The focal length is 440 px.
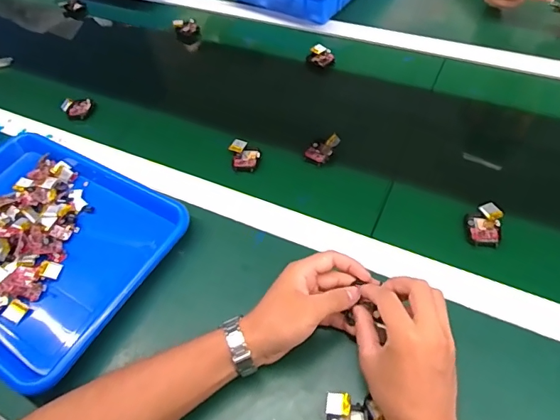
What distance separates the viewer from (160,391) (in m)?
0.399

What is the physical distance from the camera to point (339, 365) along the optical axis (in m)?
0.455

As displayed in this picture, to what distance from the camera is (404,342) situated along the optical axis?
14.19 inches

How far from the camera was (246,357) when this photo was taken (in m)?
0.408

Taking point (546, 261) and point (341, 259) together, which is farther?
point (546, 261)

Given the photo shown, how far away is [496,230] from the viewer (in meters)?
0.515

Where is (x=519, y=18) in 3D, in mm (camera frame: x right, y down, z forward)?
(498, -397, 894)

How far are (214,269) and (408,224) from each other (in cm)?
23.9

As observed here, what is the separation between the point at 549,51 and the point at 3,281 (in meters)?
0.904

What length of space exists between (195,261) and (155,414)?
0.176 metres

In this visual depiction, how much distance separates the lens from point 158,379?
15.83 inches

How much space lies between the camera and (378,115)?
2.342ft

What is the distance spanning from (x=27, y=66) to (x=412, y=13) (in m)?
1.444

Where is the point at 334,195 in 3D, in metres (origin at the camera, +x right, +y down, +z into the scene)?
(0.072, -0.020, 0.581)

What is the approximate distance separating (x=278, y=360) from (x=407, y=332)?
0.145 meters

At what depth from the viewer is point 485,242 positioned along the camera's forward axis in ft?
1.679

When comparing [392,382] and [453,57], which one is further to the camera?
[453,57]

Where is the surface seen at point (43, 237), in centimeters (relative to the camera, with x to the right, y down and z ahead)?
(-28.4, 3.2, 53.7)

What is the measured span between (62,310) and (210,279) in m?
0.165

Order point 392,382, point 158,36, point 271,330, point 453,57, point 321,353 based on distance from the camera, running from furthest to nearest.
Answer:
1. point 158,36
2. point 453,57
3. point 321,353
4. point 271,330
5. point 392,382

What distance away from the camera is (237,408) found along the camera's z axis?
433mm

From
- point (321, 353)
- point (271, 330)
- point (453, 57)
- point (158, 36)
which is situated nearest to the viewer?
point (271, 330)

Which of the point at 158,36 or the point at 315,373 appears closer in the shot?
the point at 315,373
